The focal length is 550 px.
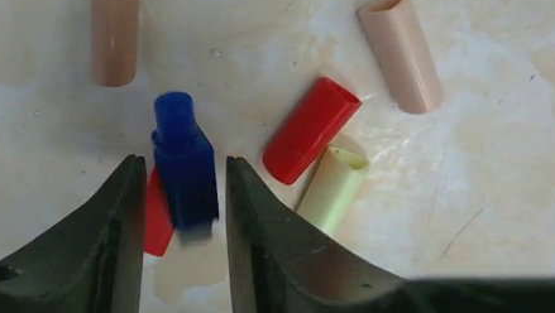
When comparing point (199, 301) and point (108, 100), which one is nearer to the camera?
point (108, 100)

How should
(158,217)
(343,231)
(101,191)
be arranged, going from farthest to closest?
(343,231) → (158,217) → (101,191)

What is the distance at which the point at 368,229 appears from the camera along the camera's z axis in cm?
17.6

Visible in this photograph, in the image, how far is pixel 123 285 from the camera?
9.4cm

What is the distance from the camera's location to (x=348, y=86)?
154mm

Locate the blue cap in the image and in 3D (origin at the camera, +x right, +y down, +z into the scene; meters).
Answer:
[178, 129], at (-0.021, -0.006, 0.114)

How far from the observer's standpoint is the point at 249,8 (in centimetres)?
14.3

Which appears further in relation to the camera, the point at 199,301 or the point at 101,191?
the point at 199,301

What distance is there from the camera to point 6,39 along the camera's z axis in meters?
0.14

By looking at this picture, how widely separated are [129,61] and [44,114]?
3.4 cm

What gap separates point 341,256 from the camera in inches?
3.39

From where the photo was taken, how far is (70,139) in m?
0.16

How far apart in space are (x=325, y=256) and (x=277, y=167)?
0.238ft

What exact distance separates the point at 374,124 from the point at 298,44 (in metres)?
0.03

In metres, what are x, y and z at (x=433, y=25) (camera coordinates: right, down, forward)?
(0.040, -0.034, 0.148)

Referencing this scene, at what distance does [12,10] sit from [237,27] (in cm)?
6.3

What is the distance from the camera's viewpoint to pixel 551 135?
0.538 ft

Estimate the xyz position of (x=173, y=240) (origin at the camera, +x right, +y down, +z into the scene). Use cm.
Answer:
(-3.4, 2.7, 17.6)
